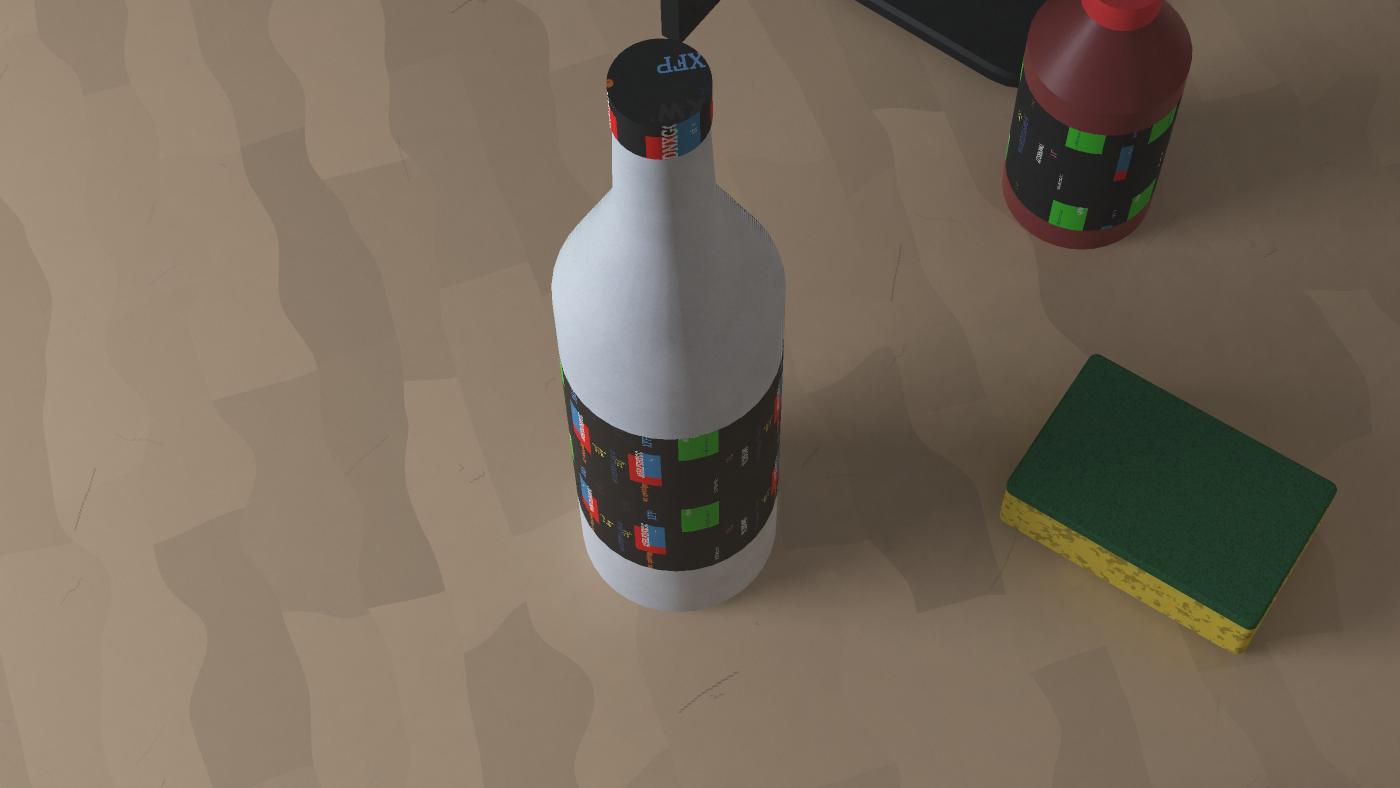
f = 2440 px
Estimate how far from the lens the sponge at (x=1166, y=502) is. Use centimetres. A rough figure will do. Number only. 92
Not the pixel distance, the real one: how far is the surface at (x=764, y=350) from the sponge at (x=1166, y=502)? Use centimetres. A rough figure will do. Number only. 22
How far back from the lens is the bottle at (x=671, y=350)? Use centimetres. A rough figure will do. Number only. 76
